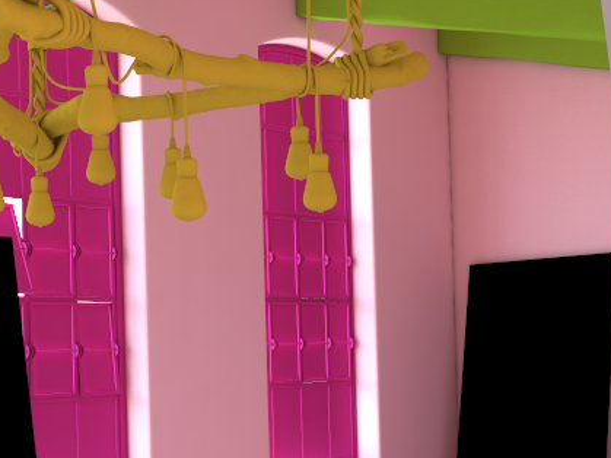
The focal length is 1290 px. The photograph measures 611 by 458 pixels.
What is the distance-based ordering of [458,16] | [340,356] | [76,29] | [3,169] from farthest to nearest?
1. [340,356]
2. [458,16]
3. [3,169]
4. [76,29]

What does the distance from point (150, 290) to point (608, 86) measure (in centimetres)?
385

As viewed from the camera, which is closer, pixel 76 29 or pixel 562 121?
pixel 76 29

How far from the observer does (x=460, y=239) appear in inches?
405

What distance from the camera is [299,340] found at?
9.08 m

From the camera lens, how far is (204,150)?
8.18 meters

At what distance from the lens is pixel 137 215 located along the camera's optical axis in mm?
7750

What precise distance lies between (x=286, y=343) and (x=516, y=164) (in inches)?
93.6

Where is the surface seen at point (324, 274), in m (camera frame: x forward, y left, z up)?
(9.37, -0.13, -0.33)

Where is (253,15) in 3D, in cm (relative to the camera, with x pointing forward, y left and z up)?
(865, 35, 140)

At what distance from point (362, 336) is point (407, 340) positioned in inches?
15.9

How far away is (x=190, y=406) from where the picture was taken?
7.87 metres

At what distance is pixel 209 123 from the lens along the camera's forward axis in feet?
27.0

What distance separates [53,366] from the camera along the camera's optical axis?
732 centimetres

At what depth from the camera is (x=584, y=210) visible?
9681 millimetres

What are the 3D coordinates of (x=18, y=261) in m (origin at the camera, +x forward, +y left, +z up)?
(7.15, 1.61, -0.18)

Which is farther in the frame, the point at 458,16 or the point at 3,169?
the point at 458,16

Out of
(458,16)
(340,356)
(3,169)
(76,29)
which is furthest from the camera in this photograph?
(340,356)

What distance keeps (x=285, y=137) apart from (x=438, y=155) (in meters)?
1.60

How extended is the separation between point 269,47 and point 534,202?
237 centimetres

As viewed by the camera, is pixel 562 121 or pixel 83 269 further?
pixel 562 121

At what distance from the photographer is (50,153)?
4724 millimetres

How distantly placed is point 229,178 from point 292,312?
1228 mm
